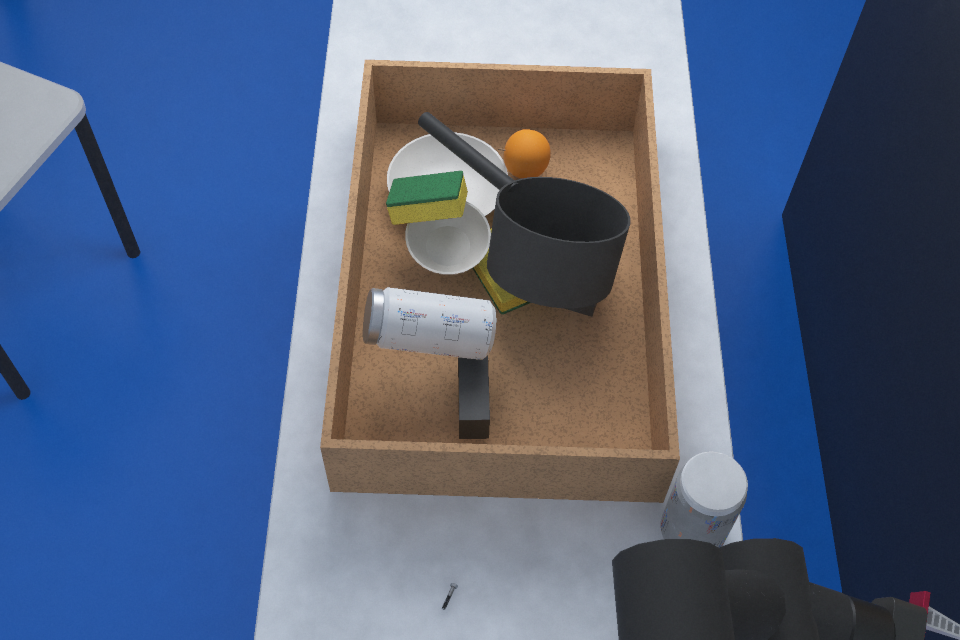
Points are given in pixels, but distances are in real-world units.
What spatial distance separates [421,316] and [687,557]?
557 millimetres

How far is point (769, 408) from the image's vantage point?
88.77 inches

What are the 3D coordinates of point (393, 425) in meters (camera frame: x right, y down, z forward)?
(-0.107, 0.131, 1.409)

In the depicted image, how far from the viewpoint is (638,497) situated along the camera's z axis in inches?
53.22

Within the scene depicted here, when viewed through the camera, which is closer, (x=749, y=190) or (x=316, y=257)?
(x=316, y=257)

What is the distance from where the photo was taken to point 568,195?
1495 mm

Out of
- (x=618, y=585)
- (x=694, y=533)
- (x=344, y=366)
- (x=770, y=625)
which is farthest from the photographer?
(x=344, y=366)

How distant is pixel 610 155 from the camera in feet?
5.420

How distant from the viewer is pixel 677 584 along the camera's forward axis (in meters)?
0.846

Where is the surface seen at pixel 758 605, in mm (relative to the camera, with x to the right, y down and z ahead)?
(228, 234, 931)

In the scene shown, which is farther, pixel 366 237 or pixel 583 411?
pixel 366 237

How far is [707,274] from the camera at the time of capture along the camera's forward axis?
1545 millimetres

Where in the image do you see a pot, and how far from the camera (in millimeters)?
(553, 216), 1513 millimeters

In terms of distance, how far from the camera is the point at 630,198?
1.609 metres

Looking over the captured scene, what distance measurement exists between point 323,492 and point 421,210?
37.7 centimetres

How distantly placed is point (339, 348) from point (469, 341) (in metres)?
0.153

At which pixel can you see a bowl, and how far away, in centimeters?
(450, 242), 152.0 centimeters

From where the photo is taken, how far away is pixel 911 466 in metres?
1.745

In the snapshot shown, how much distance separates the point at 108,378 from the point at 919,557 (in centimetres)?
152.7
